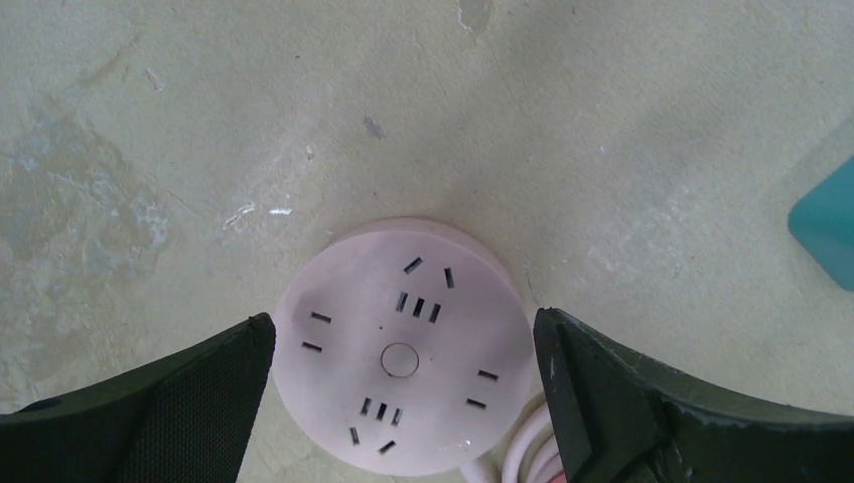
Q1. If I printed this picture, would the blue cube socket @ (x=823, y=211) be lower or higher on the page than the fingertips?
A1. Higher.

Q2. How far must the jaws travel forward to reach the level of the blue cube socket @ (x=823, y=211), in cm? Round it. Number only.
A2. 3

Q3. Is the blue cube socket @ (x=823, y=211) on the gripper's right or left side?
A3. right

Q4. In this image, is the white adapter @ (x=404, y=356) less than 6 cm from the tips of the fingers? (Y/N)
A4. Y.

